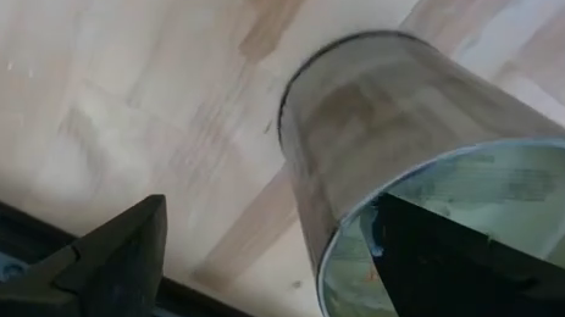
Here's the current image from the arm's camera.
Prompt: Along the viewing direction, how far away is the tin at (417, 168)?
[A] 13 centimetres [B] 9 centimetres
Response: [B]

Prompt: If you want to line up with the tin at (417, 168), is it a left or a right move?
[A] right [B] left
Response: [A]

